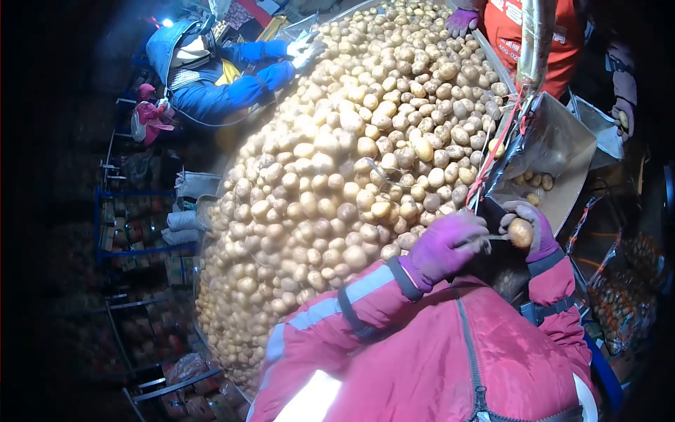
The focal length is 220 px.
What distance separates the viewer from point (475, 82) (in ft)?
1.543

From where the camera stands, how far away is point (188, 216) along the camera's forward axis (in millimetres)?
2422

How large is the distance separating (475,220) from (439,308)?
15.1 centimetres

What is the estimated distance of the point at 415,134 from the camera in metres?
0.492

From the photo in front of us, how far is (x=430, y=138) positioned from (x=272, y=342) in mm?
536

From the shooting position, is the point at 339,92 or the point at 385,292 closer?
the point at 385,292

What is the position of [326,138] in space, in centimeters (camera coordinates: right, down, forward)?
(-5.6, -18.4, 48.9)

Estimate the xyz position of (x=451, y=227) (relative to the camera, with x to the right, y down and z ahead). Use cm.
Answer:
(14.9, 1.7, 29.2)

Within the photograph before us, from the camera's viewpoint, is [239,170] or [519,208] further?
[239,170]

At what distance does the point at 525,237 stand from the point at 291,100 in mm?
767

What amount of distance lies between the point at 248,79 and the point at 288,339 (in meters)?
0.736

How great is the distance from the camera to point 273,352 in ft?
0.854

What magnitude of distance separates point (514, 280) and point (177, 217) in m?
3.502

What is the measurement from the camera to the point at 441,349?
0.196m

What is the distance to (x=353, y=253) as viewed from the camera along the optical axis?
0.537m

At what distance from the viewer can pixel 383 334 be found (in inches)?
11.91

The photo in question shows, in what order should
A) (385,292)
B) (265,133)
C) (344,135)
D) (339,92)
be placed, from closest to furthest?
(385,292) → (344,135) → (339,92) → (265,133)

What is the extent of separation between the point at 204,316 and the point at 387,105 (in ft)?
3.665

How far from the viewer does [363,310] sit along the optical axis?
29.3 centimetres

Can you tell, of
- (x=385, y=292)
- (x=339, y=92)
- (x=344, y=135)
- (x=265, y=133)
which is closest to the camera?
(x=385, y=292)

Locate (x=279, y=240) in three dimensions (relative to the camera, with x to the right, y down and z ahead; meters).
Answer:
(-0.192, 0.068, 0.571)

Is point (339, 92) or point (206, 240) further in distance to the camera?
point (206, 240)

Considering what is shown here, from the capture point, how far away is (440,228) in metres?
0.301
